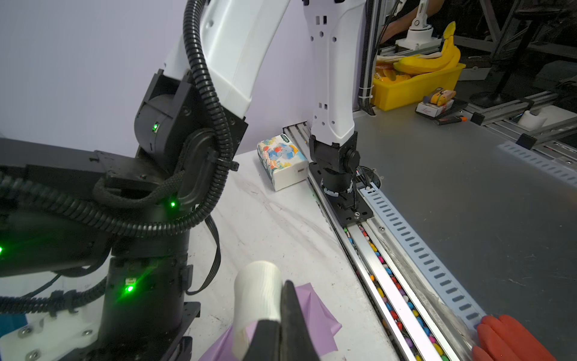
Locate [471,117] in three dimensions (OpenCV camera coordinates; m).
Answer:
(0.553, -0.164, 0.594)

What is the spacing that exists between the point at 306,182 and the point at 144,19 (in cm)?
51.2

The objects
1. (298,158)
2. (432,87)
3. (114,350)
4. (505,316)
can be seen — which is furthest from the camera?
(432,87)

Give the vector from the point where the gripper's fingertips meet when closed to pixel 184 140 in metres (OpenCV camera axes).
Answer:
(-0.067, -0.075, 0.045)

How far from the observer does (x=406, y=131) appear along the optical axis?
0.603 meters

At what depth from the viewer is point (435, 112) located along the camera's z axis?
1.963ft

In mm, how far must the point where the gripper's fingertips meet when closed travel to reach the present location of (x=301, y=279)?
278

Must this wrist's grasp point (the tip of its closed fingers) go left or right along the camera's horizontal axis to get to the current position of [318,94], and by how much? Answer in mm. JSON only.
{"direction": "right", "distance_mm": 55}

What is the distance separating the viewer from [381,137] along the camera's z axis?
598mm

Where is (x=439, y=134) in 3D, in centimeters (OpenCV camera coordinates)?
(44.0, -11.3, 57.0)

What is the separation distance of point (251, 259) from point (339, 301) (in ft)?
0.546

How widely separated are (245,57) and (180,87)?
0.052 m

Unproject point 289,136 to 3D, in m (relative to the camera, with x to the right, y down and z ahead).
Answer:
(0.021, -0.126, 0.667)

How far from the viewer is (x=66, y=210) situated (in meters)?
0.112

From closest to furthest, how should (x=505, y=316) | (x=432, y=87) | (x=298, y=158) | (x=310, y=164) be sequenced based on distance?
(x=505, y=316)
(x=298, y=158)
(x=310, y=164)
(x=432, y=87)

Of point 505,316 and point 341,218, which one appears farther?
point 341,218

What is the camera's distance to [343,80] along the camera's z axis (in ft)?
0.930

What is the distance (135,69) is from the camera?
0.506 m

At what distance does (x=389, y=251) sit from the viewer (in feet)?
1.182

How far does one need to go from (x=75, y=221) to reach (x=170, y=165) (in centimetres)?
5.9

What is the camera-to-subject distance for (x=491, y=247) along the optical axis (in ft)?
1.125

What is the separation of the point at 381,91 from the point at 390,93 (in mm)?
28

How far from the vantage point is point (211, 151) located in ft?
0.459

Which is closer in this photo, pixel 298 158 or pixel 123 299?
pixel 123 299

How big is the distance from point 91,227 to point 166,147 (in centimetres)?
6.4

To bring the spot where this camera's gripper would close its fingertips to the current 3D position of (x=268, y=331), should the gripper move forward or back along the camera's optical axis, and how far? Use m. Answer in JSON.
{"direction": "back", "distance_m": 0.028}
